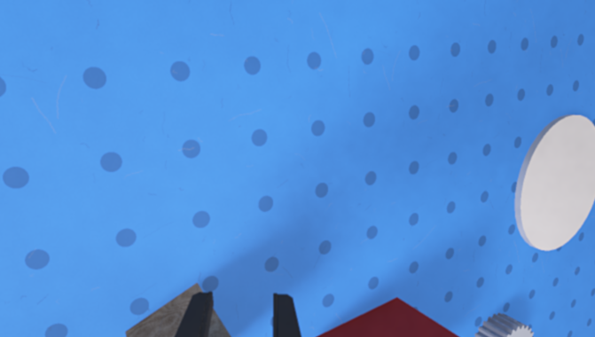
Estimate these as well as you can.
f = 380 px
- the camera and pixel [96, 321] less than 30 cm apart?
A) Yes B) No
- A
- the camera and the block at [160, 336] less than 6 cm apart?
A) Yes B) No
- B
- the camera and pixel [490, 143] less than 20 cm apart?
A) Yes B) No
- B
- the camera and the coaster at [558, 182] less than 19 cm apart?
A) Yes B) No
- B
